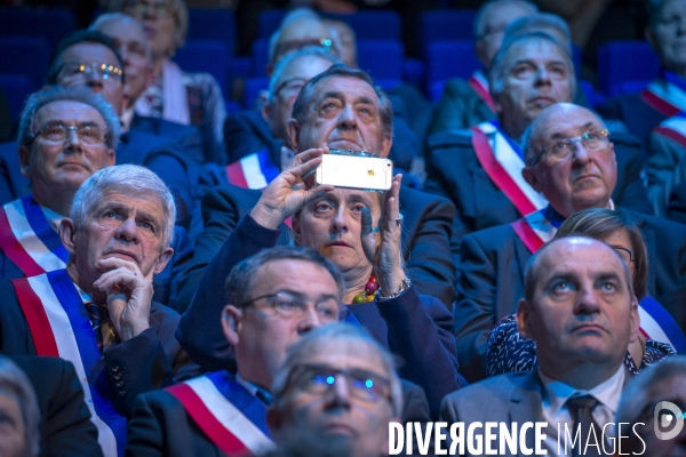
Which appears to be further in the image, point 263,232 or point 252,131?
point 252,131

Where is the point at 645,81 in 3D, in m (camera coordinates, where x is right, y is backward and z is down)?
(1.60, -11.11, -0.78)

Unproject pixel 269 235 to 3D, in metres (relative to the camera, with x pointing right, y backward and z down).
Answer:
(-0.17, -4.89, 0.02)

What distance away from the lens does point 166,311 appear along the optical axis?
548cm

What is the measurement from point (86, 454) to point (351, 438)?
0.98 meters

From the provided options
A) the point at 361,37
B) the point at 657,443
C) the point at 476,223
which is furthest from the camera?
the point at 361,37

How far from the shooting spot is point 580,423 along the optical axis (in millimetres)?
4367

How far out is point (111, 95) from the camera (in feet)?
27.0

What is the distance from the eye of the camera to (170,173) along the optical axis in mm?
7609

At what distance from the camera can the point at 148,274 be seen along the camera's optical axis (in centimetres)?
552

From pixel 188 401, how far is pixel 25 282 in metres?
1.08

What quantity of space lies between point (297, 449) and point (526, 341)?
2.13m

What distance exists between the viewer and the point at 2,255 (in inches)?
254

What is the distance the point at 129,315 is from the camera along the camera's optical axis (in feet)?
16.6

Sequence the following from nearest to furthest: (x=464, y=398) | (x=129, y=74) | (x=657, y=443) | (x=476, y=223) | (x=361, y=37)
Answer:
(x=657, y=443) < (x=464, y=398) < (x=476, y=223) < (x=129, y=74) < (x=361, y=37)

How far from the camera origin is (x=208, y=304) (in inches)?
194

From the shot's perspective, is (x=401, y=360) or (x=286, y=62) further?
(x=286, y=62)

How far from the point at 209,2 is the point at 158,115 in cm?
245

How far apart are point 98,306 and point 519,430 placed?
1.40 meters

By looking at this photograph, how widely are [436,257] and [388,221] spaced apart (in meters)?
1.34

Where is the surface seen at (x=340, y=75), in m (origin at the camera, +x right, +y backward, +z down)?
(-0.01, -6.82, -0.49)

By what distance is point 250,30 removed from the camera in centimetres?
1183
